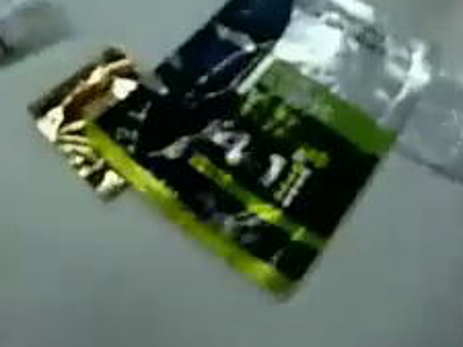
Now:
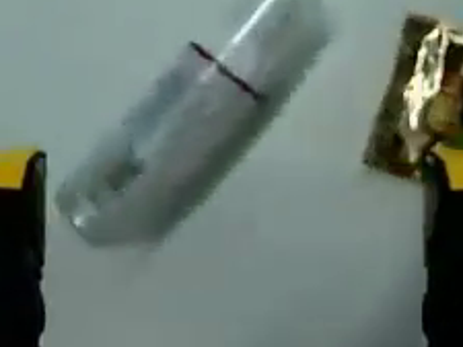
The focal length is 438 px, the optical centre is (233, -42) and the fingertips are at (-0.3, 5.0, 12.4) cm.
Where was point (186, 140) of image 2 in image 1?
out of view
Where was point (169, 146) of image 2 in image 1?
out of view
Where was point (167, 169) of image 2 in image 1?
out of view
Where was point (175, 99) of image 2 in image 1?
out of view
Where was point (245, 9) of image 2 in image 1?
out of view
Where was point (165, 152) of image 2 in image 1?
out of view
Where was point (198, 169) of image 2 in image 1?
out of view
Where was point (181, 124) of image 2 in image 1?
out of view
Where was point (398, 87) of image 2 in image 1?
[76, 80]
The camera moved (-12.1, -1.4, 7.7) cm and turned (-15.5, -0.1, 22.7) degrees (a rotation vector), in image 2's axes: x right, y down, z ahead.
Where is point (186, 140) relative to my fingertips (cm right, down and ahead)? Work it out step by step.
Same point in image 1: out of view, so can't triangulate
Estimated depth ≈ 13.5 cm
Right of the camera ≈ -1.6 cm
Down from the camera ≈ 6.0 cm
From the fingertips = (right, down, depth) − fingertips = (-1.6, 6.0, 13.5) − (-0.3, 5.0, 12.4) = (-1.3, 1.0, 1.1) cm
If I closed now, would that point be between the fingertips? maybe
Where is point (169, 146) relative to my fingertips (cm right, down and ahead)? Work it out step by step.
Same point in image 1: out of view, so can't triangulate
Estimated depth ≈ 13.3 cm
Right of the camera ≈ -2.1 cm
Down from the camera ≈ 6.2 cm
From the fingertips = (right, down, depth) − fingertips = (-2.1, 6.2, 13.3) − (-0.3, 5.0, 12.4) = (-1.8, 1.2, 0.9) cm
If I closed now, would that point be between the fingertips? maybe
